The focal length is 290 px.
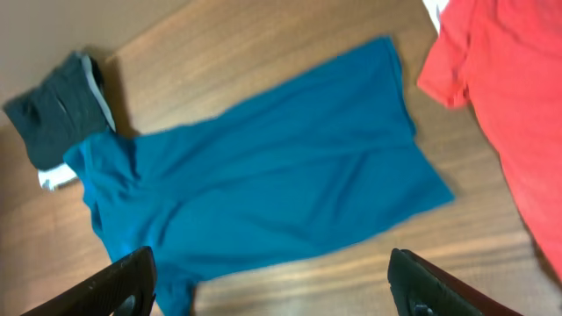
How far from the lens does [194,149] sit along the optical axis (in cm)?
57.6

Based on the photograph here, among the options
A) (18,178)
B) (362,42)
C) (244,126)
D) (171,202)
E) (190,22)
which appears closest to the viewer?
(362,42)

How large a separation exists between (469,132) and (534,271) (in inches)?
7.50

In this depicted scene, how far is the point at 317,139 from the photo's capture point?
47.8cm

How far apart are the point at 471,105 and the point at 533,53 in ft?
0.294

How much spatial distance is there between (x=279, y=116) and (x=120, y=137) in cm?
37.8

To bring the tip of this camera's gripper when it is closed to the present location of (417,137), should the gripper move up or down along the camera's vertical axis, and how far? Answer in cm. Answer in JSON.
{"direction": "up", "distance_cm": 6.5}

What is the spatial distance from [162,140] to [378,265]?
48.4 cm

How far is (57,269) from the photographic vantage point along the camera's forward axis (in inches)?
28.10

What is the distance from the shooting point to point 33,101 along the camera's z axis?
0.687m

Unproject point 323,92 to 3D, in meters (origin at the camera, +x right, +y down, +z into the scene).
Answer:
(0.077, -0.110, 0.486)

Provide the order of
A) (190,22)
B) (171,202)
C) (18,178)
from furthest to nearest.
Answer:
(18,178) → (190,22) → (171,202)

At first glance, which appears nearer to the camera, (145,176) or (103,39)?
(145,176)

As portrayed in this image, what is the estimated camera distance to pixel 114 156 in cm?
62.0

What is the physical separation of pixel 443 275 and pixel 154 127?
65.6 cm

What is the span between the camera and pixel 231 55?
1.884 ft

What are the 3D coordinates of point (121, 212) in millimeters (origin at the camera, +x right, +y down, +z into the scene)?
(-340, 121, 615)

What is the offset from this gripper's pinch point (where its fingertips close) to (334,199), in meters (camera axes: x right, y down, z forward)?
(0.090, 0.033, 0.364)

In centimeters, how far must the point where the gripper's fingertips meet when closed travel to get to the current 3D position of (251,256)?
43.8

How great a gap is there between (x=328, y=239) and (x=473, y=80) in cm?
30.8

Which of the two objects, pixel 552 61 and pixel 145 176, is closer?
pixel 552 61

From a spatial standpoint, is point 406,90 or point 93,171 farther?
point 93,171

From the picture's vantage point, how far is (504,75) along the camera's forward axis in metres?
0.373

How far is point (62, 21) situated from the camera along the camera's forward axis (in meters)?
0.591

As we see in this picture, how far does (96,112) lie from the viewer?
2.069 feet

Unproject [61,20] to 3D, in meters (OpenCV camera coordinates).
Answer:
(-0.453, -0.285, 0.587)

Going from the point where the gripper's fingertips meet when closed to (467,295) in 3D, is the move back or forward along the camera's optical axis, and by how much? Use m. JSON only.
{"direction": "back", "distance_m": 0.033}
